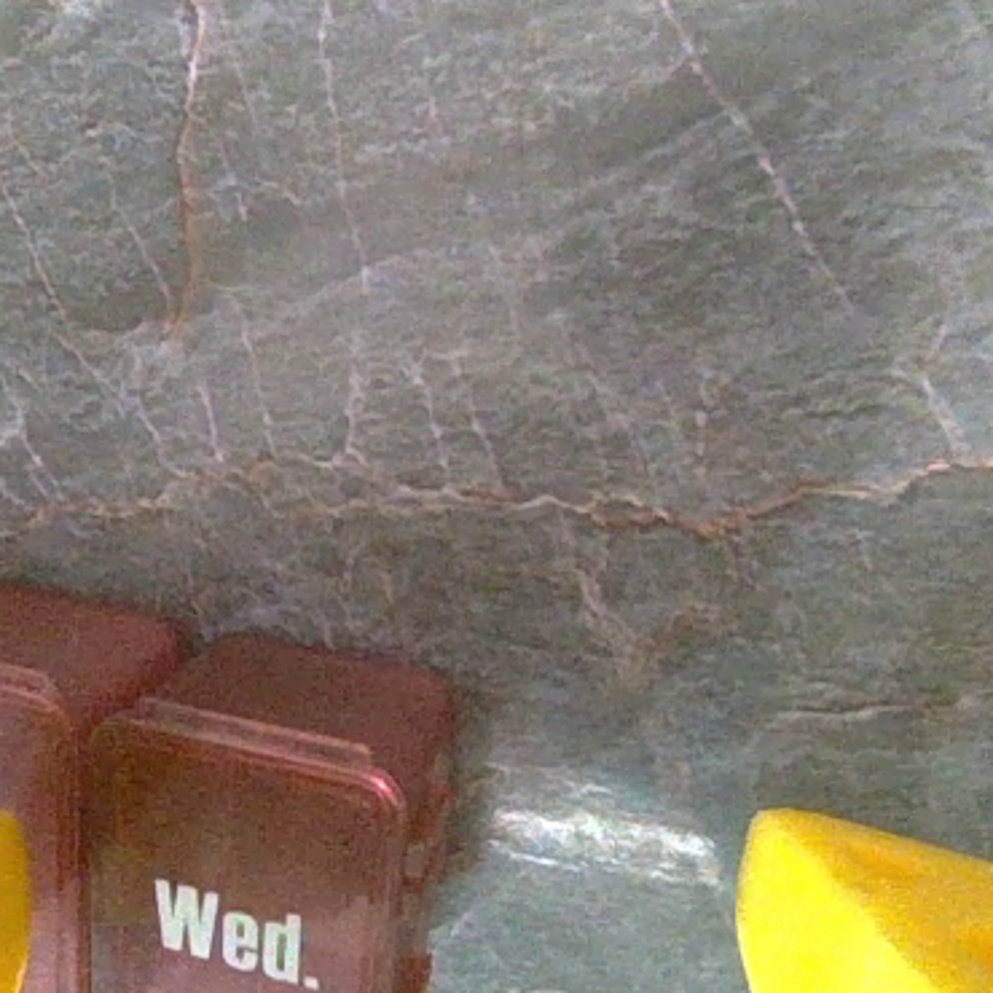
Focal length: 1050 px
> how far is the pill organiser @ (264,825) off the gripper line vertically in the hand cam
Approximately 0.8 cm up.
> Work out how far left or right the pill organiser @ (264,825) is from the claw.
It comes to 1.0 cm to the left.
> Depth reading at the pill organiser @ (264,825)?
Somewhere near 8.6 cm.
